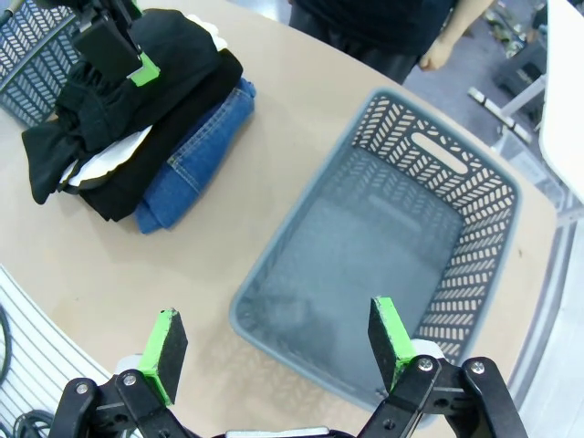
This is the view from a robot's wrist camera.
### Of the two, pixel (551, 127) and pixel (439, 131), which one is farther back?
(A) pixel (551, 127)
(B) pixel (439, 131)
(A) pixel (551, 127)

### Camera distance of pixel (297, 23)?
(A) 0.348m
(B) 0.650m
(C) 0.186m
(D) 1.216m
(B) 0.650m

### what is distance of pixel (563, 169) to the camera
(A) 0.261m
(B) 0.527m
(B) 0.527m

